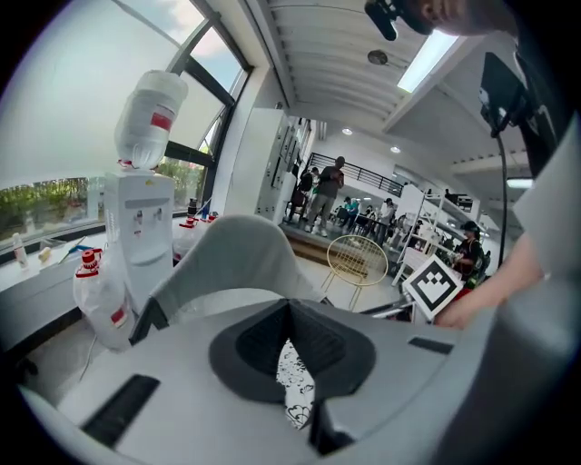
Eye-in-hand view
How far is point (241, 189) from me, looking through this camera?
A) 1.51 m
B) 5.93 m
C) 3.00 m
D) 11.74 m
A
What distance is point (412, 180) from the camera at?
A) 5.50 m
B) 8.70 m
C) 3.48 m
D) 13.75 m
A
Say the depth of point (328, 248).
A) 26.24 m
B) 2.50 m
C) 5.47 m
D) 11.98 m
B
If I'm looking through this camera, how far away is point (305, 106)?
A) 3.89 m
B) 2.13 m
B
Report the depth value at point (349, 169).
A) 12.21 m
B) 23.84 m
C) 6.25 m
C
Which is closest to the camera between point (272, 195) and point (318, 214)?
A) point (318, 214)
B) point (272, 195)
B
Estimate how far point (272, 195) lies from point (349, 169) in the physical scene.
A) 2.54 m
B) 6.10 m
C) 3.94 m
B
